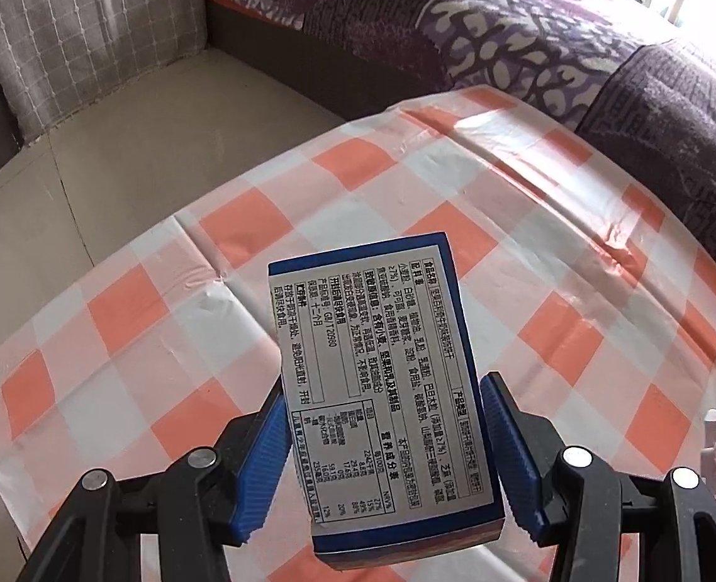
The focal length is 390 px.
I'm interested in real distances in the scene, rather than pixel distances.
Q1. How far off is pixel (290, 479) from pixel (351, 244)? Tell me briefly.
A1. Best guess: 16.7cm.

Q2. How far off is pixel (479, 269) from pixel (548, 333)? Tell me briefly.
A2. Best guess: 7.1cm.

Q3. How far off is pixel (288, 516) from pixel (664, 331)? Tell me briefly.
A3. Best guess: 31.5cm.

Q4. How far is pixel (186, 283) from where the picture was taken? Tell me briefly.
A4. About 25.9cm.

